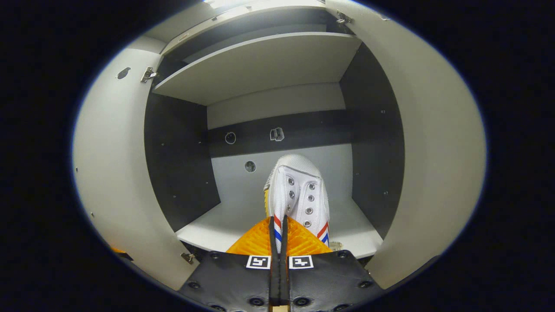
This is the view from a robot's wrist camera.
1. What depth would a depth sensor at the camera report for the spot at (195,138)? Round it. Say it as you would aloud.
forty centimetres
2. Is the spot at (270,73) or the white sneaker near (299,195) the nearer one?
the white sneaker near (299,195)
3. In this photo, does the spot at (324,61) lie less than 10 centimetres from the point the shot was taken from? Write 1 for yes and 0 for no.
0
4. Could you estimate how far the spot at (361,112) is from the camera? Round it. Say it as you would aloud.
twenty-seven centimetres
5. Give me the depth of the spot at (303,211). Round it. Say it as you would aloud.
fifteen centimetres
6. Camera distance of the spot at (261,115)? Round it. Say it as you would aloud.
forty-two centimetres
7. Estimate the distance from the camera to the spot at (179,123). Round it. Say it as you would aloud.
thirty-three centimetres
